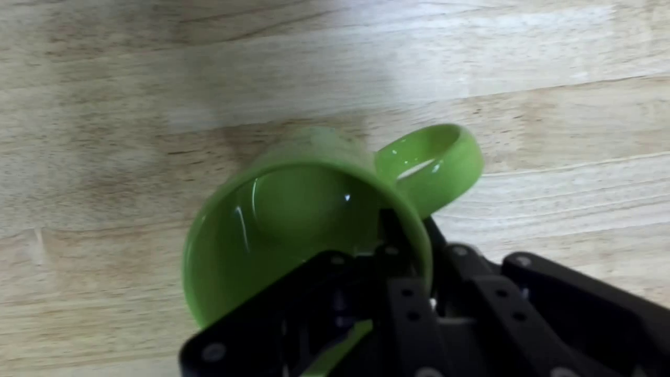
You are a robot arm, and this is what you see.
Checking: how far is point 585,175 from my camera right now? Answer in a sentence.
From the lens, point 585,175 is about 26.0 cm away.

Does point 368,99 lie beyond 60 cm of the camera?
no

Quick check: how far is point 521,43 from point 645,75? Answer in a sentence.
The Euclidean distance from point 521,43 to point 645,75 measures 8.4 cm.

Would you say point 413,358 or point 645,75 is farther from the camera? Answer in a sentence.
Looking at point 413,358 and point 645,75, the one further back is point 645,75.

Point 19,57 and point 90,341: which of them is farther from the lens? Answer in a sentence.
Of point 19,57 and point 90,341, the more remote from the camera is point 90,341.

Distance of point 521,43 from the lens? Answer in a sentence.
The depth of point 521,43 is 23.7 cm.

